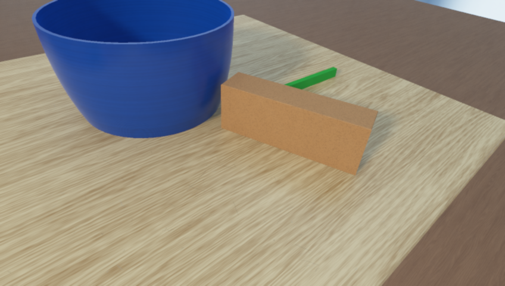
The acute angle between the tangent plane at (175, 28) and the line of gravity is 7°.
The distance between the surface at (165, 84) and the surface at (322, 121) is 7.4 inches.
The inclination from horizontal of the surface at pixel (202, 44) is 89°.
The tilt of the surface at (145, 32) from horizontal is 83°.
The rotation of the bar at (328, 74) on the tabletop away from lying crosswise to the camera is 39°.
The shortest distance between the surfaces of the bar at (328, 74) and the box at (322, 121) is 3.1 inches.
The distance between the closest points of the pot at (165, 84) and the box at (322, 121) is 0.5 inches.
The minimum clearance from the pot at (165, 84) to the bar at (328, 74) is 3.4 inches.
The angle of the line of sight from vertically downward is 52°.
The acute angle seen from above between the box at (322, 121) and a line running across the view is 27°.
